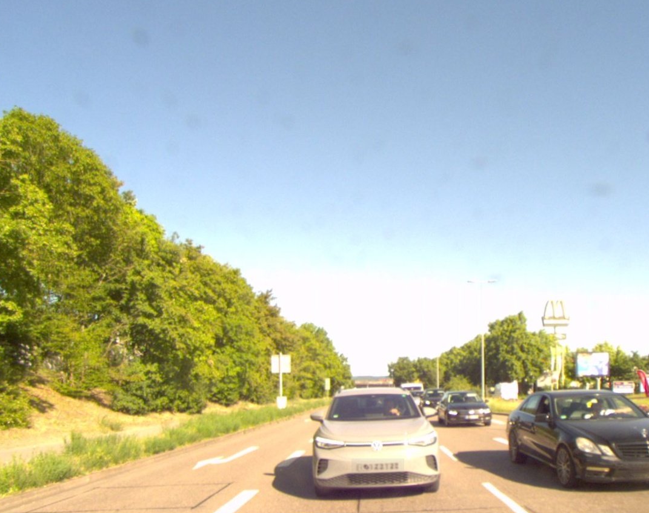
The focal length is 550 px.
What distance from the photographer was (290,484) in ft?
31.1

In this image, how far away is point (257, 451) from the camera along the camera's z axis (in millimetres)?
15700

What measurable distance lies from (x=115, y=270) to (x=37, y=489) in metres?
22.1

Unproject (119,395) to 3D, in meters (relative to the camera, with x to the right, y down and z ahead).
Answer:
(-8.80, 6.02, 24.07)

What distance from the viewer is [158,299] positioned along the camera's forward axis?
1007 inches

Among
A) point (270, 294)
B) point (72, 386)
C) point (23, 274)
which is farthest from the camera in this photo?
point (270, 294)

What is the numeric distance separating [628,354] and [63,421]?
71.1 metres

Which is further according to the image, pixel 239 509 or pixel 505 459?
pixel 505 459

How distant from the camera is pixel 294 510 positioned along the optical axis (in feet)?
24.2

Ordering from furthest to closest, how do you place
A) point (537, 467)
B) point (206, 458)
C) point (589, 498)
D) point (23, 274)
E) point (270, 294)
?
point (270, 294) > point (23, 274) > point (206, 458) > point (537, 467) > point (589, 498)

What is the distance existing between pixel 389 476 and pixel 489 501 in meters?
1.69

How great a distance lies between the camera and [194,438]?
52.9 feet

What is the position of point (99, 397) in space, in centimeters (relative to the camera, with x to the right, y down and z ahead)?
(-961, 607, 2391)

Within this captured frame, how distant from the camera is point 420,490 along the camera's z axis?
24.0ft

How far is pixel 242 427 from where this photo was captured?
70.9 ft

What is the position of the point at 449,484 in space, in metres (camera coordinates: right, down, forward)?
(2.14, 3.84, 8.71)

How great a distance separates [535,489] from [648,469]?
5.57 feet

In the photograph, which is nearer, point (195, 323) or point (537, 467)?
point (537, 467)

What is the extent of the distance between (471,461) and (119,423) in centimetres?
1546

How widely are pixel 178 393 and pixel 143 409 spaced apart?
382 centimetres

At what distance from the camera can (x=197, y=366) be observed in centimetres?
3041

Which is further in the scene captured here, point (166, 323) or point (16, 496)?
point (166, 323)

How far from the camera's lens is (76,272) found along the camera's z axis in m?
28.2
